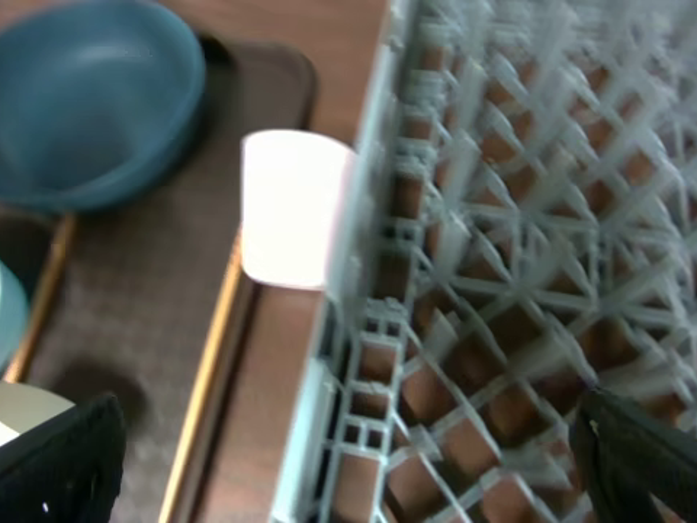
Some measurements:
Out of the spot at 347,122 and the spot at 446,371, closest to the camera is the spot at 446,371.
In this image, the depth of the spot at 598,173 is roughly 34.0 centimeters.
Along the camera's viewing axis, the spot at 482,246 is 31.5 centimeters out.
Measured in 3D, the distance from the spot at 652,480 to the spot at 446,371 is 23.3 centimeters.
